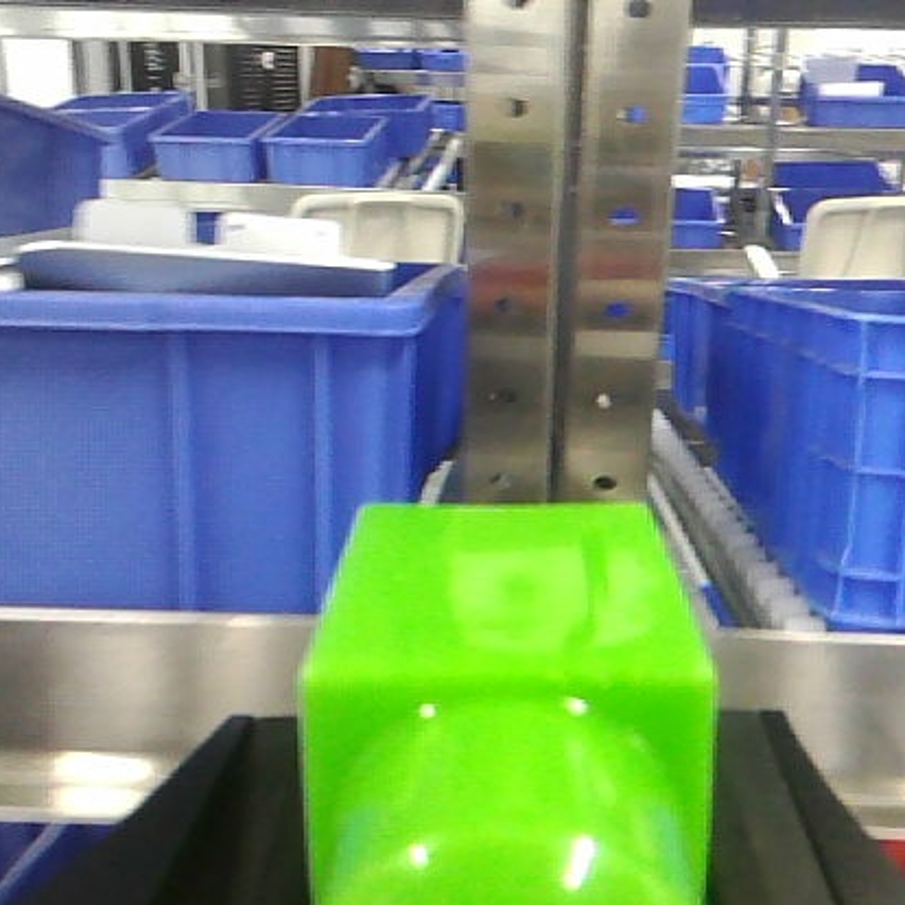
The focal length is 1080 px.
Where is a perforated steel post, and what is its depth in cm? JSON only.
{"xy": [556, 250], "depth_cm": 57.2}
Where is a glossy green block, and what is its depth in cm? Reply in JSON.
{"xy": [508, 766], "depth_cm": 7.9}
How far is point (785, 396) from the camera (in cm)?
64.2
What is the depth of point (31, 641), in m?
0.518
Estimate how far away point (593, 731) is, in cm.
8.4
